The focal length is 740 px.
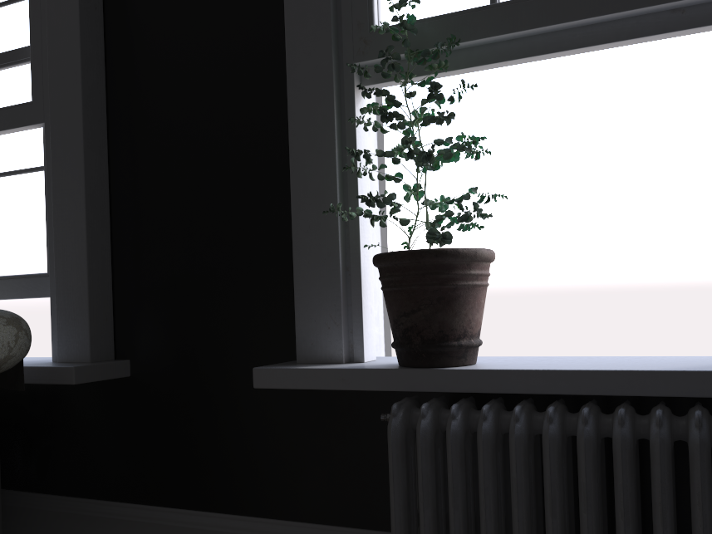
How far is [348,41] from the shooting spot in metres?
2.47

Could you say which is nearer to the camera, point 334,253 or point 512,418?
point 512,418

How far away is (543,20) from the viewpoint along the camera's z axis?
2.20 meters

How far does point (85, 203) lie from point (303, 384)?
4.13 ft

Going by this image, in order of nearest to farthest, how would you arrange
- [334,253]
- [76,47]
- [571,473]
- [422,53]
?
[571,473] < [422,53] < [334,253] < [76,47]

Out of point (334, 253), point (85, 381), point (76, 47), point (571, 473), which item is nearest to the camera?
point (571, 473)

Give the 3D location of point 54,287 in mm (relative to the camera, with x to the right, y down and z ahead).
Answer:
(-1237, 86, 3009)

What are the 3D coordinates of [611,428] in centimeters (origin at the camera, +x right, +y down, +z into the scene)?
(66, 42, 190)

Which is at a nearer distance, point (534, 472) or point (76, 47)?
point (534, 472)

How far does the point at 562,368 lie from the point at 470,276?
361 mm

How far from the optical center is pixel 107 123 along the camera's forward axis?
10.0ft

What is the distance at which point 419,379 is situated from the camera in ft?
6.99

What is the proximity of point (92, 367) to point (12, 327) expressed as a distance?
66 centimetres

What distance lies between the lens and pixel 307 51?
8.20 ft

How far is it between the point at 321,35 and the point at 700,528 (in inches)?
72.2

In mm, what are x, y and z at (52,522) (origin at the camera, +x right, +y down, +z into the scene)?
(-1299, 1096, 3102)

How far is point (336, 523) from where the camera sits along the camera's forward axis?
101 inches

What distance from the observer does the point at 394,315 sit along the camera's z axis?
2191mm

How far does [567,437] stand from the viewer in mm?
1970

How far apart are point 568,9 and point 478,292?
860 millimetres

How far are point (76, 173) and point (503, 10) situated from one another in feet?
5.71

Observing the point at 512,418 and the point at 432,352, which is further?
the point at 432,352

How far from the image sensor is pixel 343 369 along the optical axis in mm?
2236
